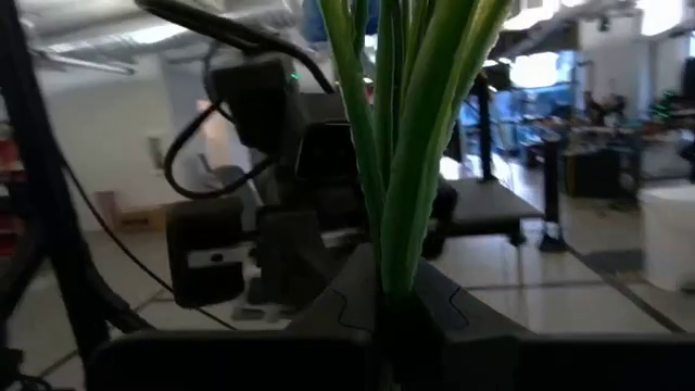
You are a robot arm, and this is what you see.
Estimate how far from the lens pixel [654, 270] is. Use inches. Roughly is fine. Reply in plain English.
Relative to the camera, pixel [654, 270] sits at a depth of 88 in.
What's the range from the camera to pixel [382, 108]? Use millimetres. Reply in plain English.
Measured from the camera, pixel [382, 108] is 87 mm away.
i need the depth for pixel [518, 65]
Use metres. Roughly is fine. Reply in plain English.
Pixel [518, 65] lies at roughly 4.65 m from the camera.
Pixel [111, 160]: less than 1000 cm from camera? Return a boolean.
True
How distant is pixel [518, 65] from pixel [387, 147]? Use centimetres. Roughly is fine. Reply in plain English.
The vector from pixel [387, 147] to pixel [518, 65] has a length of 536 cm.
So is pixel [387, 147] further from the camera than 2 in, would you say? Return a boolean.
True
